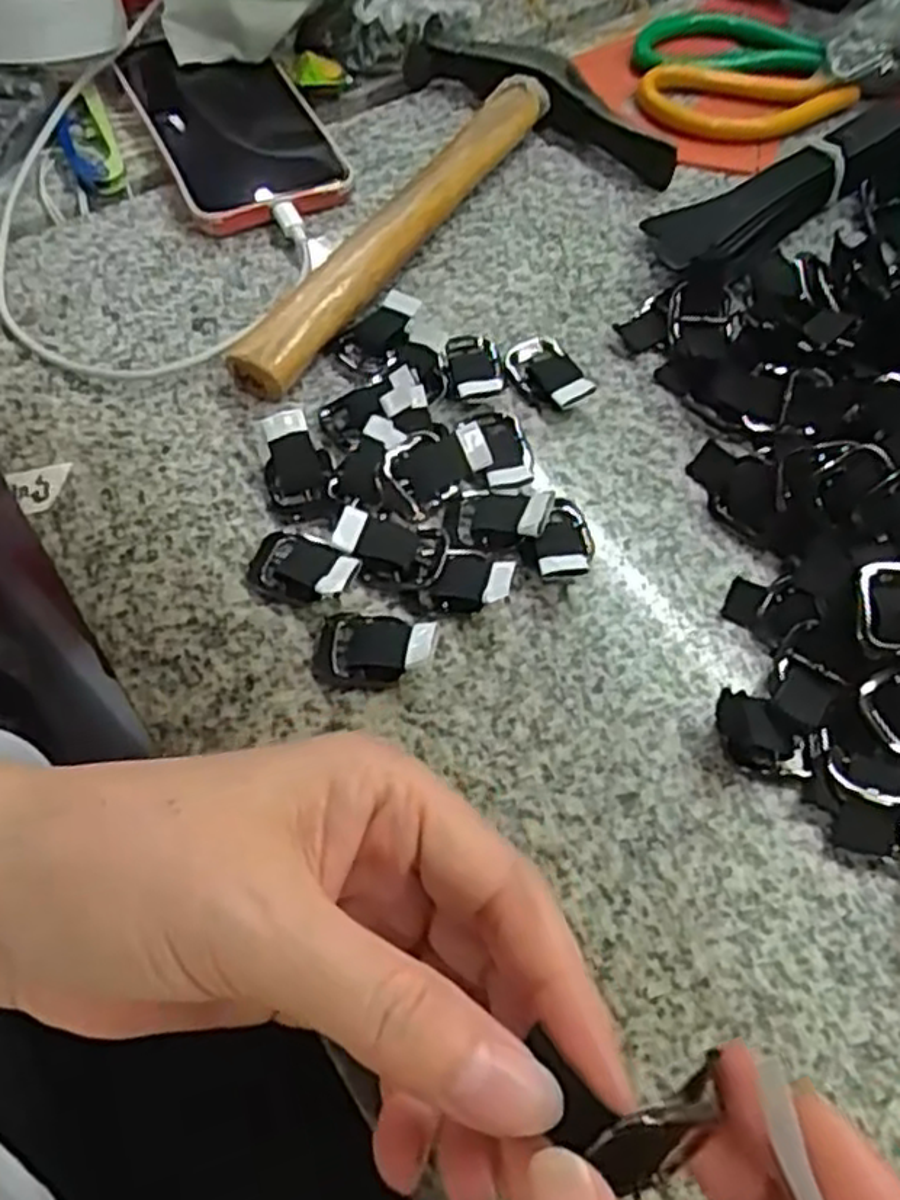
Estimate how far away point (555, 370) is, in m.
0.35
